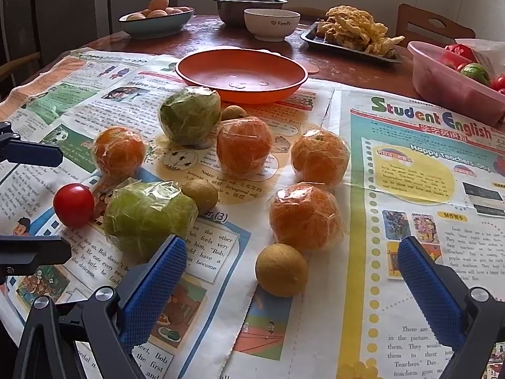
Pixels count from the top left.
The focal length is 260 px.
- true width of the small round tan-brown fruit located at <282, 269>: 1.0 in
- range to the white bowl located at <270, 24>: 17.2 in
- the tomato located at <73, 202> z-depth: 4.7 in
